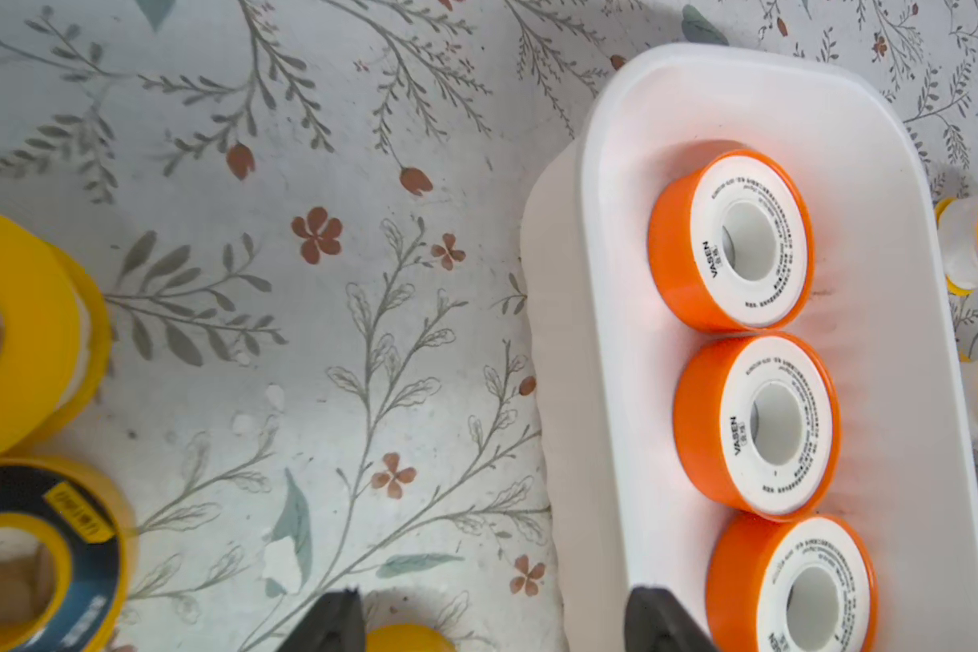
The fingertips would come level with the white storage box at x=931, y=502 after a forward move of 9.9 cm.
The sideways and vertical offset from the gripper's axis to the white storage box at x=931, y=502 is 17.0 cm to the right and 7.3 cm down.
